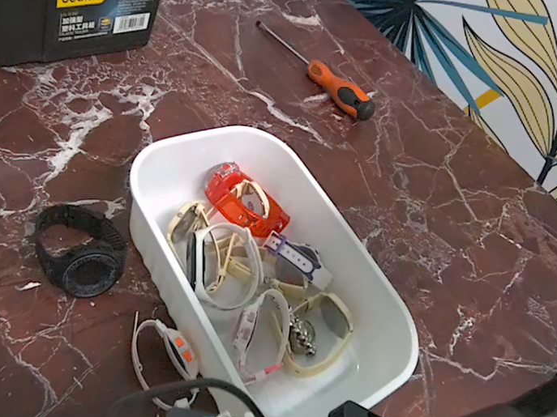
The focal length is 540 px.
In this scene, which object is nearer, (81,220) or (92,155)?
(81,220)

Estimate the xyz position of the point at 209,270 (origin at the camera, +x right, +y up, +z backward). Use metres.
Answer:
(-0.059, -0.048, -0.450)

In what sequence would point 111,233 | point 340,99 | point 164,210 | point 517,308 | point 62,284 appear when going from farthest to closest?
point 340,99
point 517,308
point 164,210
point 111,233
point 62,284

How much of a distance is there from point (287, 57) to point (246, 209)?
12.39 inches

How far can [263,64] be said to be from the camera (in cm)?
68.5

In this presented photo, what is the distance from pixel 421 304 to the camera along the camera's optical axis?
54.4 centimetres

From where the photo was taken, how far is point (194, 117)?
57.6cm

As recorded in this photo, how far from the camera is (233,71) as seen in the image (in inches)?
25.71

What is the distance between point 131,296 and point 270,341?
0.377ft

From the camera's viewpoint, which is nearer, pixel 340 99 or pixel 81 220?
pixel 81 220

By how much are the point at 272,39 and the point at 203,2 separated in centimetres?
10.2

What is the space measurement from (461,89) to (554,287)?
1.089 ft

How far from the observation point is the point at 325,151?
626 millimetres

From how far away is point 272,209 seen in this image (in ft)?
1.653

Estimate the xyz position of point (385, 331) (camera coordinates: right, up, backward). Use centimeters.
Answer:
(8.4, -9.3, -45.1)

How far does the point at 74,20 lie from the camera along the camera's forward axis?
0.514 meters

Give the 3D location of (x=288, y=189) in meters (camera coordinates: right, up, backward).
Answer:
(0.006, 0.017, -0.506)

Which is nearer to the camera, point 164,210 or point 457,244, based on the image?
point 164,210

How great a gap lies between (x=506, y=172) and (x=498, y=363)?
29.6 cm

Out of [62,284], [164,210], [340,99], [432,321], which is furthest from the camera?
[340,99]

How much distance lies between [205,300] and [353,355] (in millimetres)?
138

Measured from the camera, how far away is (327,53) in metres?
0.760

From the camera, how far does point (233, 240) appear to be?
45.2cm
